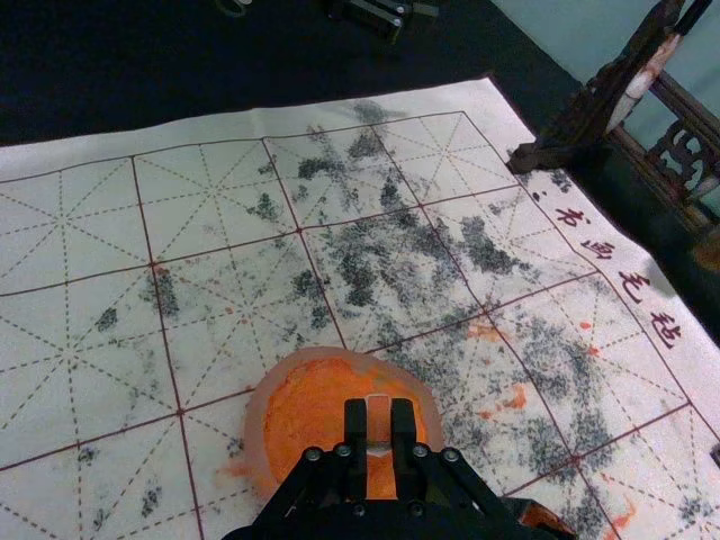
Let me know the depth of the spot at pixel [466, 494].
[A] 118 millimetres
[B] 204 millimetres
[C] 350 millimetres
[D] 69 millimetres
A

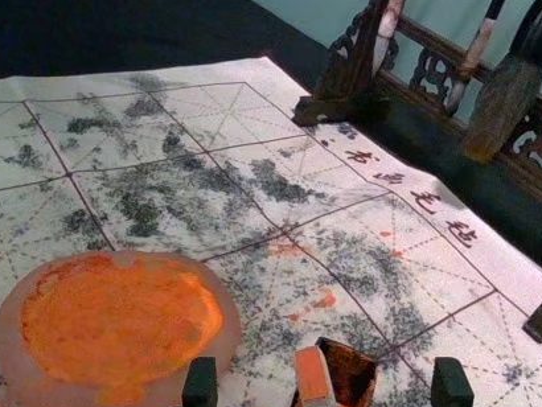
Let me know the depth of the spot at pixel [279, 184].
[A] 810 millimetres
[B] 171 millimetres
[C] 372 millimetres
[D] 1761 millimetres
C

